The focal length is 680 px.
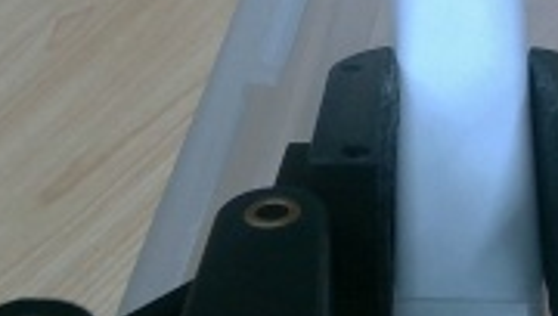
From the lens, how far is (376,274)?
0.081 metres

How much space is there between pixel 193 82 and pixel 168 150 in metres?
0.024

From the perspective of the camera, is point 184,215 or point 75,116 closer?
point 184,215

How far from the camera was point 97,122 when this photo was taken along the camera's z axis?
0.229 meters

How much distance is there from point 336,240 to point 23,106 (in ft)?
0.629

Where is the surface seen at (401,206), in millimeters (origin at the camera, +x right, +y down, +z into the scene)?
(17, 6, 91)

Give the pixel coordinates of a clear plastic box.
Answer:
[277,10]

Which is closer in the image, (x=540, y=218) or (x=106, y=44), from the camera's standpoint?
(x=540, y=218)

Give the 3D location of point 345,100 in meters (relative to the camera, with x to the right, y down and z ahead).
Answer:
(0.009, -0.008, 0.090)

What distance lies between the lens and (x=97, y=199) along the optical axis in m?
0.214

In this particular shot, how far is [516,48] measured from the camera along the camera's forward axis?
9.6cm

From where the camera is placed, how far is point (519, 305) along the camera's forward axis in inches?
3.30

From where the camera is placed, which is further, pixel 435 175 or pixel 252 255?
pixel 435 175

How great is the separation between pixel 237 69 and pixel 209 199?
20mm

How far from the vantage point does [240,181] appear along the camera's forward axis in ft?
0.287

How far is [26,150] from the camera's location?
0.236 metres

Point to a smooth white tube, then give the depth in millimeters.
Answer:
[457,26], 95 millimeters

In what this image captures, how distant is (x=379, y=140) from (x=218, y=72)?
0.093 ft

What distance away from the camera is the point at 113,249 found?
204 millimetres
